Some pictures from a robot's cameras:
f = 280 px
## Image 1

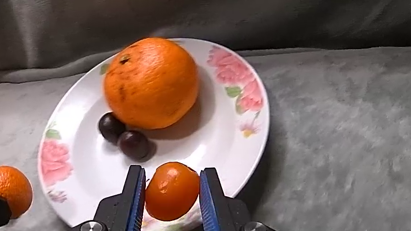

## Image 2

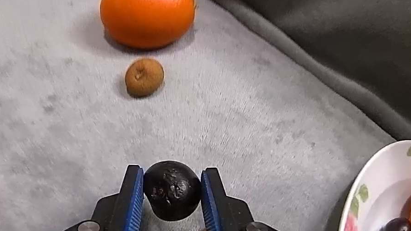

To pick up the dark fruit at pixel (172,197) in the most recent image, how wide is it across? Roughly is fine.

2cm

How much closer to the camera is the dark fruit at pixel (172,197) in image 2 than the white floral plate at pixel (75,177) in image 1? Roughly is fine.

9cm

